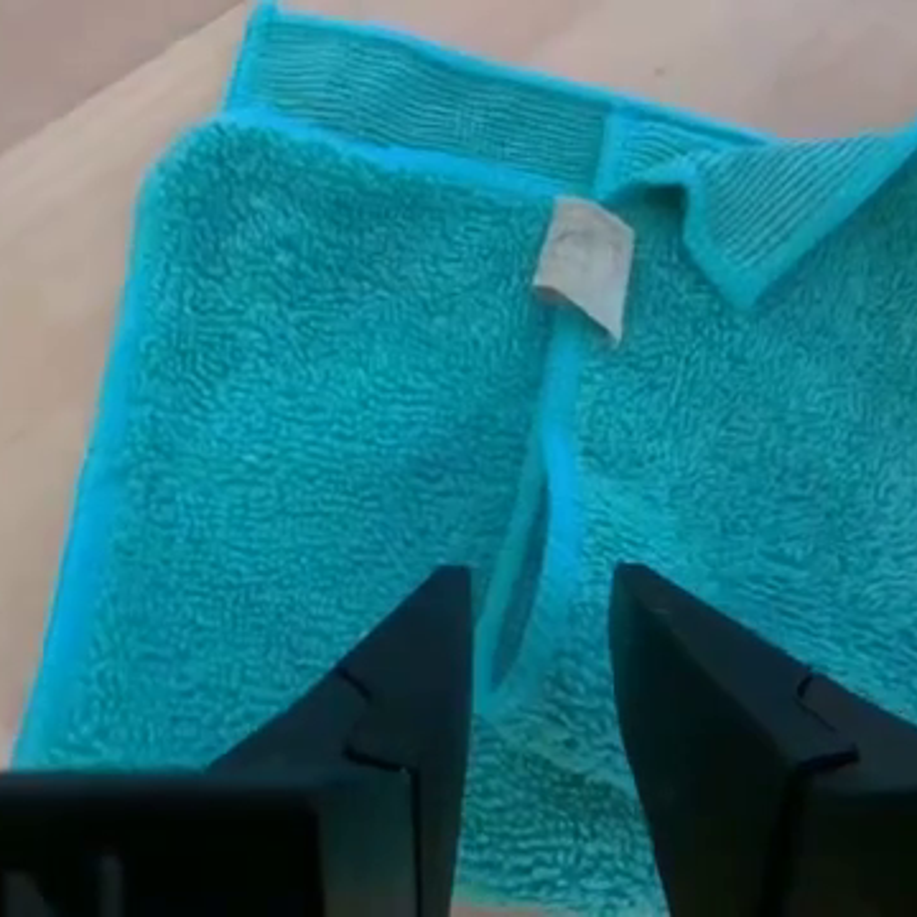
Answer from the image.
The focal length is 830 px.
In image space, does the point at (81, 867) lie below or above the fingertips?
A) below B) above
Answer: A
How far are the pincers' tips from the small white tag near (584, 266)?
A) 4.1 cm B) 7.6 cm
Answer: B
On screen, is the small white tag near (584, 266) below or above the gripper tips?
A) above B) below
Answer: A
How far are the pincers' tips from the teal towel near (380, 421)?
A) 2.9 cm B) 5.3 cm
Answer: B
